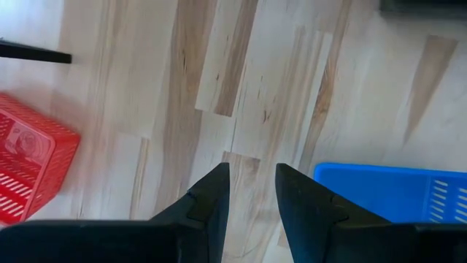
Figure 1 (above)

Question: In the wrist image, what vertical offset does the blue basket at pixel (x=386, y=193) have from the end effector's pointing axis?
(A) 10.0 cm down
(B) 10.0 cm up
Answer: A

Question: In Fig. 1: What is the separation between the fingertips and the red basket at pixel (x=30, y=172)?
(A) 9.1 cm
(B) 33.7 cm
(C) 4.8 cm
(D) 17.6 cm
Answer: B

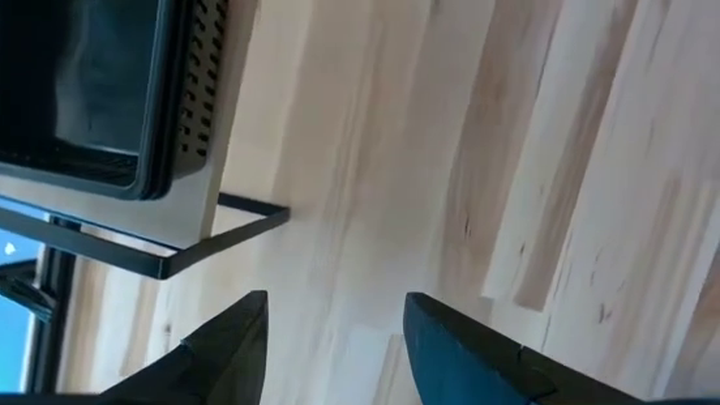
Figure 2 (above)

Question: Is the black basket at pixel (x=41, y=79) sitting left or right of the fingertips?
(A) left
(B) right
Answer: A

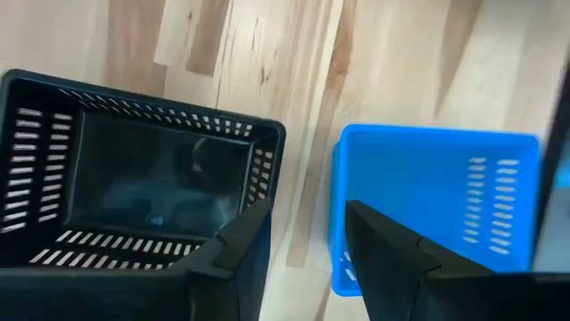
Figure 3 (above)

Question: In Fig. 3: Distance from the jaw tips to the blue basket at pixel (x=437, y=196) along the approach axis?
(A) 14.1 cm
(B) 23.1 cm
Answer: A

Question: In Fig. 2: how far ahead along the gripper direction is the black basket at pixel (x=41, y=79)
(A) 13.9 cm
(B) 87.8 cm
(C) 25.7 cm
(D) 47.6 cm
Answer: A

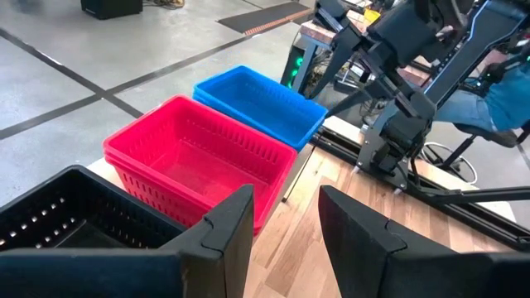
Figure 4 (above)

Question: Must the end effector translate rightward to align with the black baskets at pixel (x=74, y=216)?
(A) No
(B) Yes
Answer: A

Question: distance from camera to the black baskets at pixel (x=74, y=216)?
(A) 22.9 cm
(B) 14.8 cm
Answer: A

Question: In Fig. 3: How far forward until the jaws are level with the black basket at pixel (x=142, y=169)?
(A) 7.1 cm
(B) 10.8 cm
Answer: B

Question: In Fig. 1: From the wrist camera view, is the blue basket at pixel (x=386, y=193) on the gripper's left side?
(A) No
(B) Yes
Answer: A

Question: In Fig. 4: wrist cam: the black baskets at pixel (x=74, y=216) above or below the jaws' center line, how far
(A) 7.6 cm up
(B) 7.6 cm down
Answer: B

